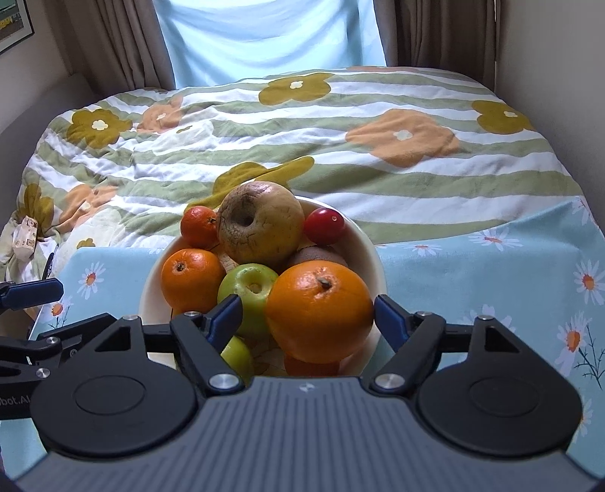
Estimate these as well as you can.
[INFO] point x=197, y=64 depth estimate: 125.1 centimeters.
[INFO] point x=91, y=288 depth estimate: 26.5 centimeters.
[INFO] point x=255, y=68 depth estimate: 126.2 centimeters.
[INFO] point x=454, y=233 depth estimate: 44.4 centimeters.
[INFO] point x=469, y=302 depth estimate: 19.8 centimeters.
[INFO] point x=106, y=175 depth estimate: 80.2 centimeters.
